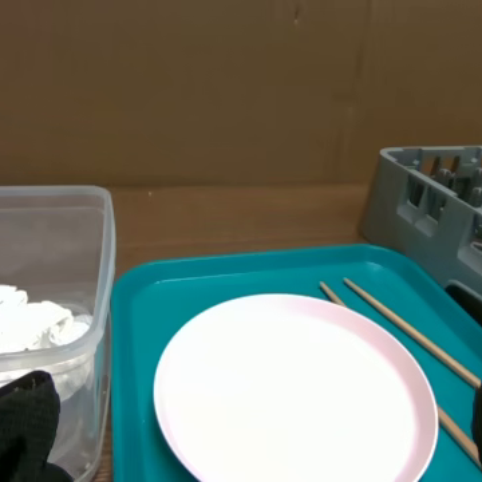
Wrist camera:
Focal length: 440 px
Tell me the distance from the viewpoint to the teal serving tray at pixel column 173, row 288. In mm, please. Around 401 mm.
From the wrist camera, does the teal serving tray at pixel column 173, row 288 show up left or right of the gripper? Left.
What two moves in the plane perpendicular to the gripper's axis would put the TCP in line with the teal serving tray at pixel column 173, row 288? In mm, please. Left: 87 mm, then down: 142 mm.
